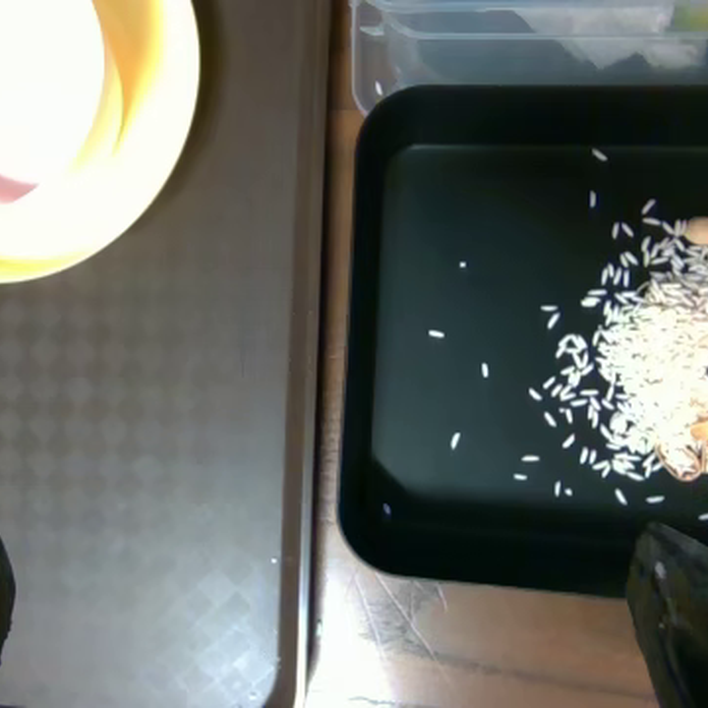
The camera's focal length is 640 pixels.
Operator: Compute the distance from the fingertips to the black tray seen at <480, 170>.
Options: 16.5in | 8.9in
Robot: 8.9in
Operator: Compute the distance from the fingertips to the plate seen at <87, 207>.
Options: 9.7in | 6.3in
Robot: 9.7in
